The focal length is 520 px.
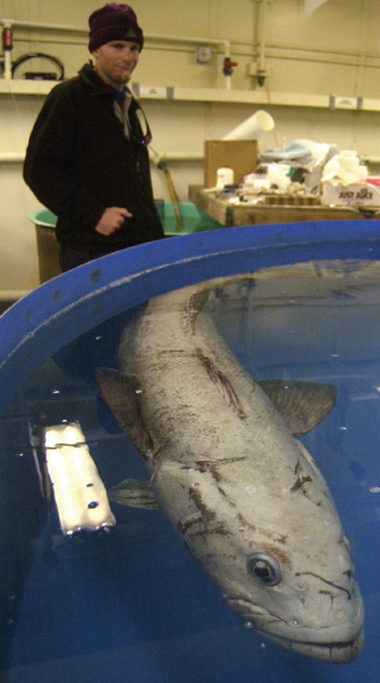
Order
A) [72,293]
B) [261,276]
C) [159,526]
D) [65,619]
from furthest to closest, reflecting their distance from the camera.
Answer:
1. [261,276]
2. [72,293]
3. [159,526]
4. [65,619]

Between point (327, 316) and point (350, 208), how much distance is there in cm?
113

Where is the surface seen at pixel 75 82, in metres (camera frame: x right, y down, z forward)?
(-0.37, -0.84, 1.71)

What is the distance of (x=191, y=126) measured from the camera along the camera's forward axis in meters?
4.12

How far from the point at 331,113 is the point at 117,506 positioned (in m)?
4.50

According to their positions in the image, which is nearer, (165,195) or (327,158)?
(327,158)

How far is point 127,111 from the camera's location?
188cm

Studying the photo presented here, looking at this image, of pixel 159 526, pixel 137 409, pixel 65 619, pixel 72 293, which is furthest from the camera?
pixel 72 293

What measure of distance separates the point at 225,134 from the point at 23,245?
183 centimetres

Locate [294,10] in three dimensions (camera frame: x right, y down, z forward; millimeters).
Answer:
(821, -2595, 4113)

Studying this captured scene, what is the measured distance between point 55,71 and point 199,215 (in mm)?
1412

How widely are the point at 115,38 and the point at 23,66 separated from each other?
2197mm

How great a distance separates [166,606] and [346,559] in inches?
9.5

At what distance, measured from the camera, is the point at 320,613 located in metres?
0.64

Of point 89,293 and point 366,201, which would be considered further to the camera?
point 366,201

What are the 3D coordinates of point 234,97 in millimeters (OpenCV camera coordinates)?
(334, -1832, 3943)

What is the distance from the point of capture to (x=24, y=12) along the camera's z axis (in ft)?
11.8

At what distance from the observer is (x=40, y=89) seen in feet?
11.4

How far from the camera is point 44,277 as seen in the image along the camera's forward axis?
2.91m

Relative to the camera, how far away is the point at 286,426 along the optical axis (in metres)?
0.96

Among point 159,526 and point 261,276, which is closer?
point 159,526

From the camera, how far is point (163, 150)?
13.5ft

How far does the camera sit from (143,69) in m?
3.97
